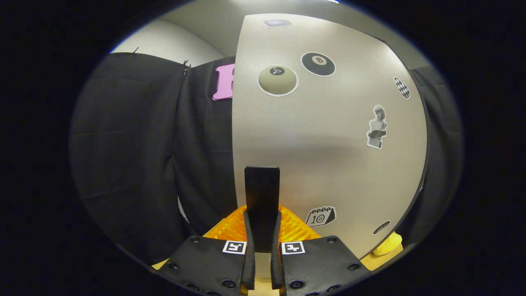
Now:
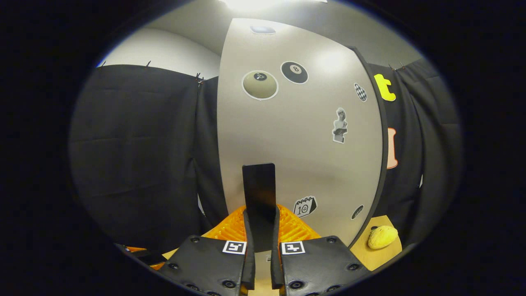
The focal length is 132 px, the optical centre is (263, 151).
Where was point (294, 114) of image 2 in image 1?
[316, 119]
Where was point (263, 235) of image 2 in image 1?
moved
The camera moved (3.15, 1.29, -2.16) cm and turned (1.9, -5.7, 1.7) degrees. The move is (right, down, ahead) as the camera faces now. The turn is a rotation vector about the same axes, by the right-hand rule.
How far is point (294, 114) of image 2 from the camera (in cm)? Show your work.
Match in image 1: (316, 119)
Lens distortion: too large to triangulate
Depth: about 14.3 cm
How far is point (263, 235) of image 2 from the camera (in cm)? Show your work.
Match in image 1: it moved, so can't triangulate
Depth: about 10.5 cm
